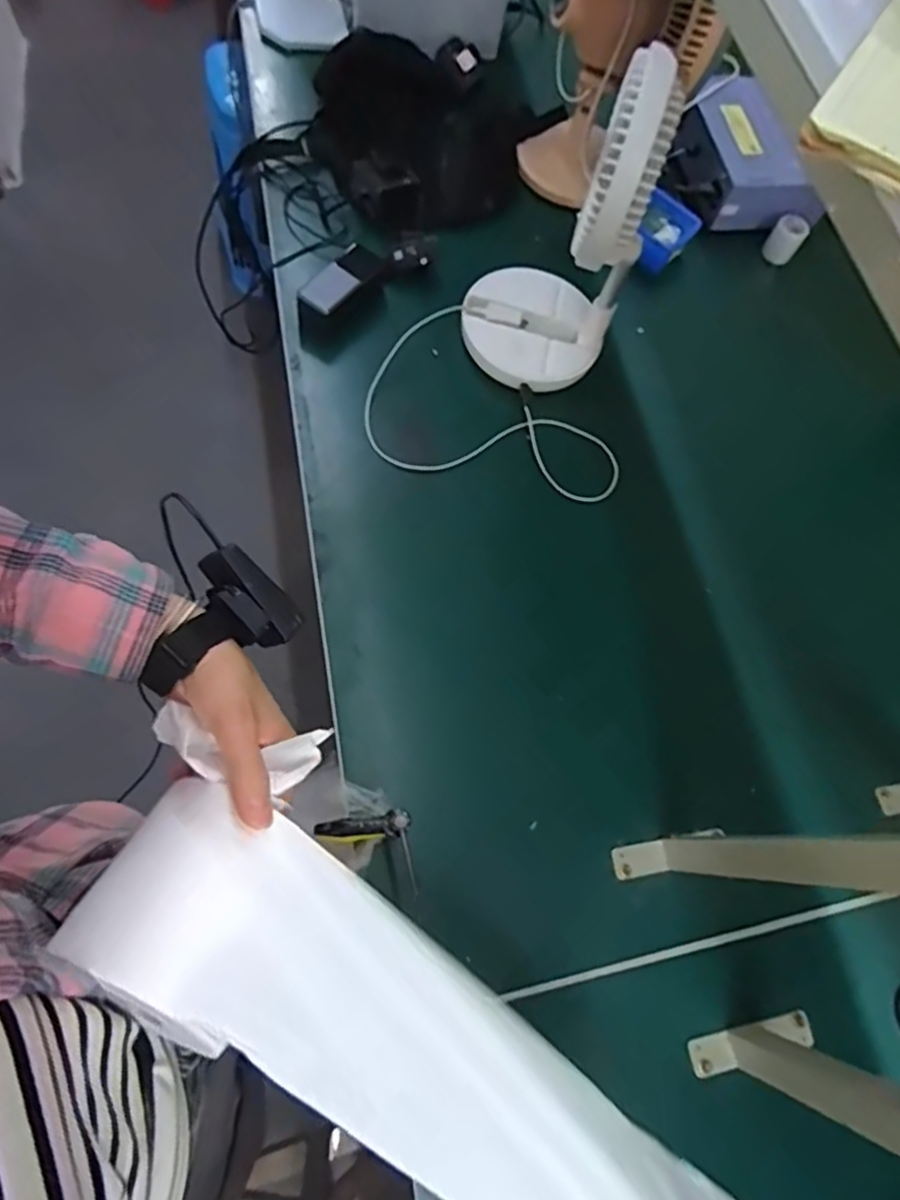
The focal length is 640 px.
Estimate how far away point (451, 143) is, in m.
0.922
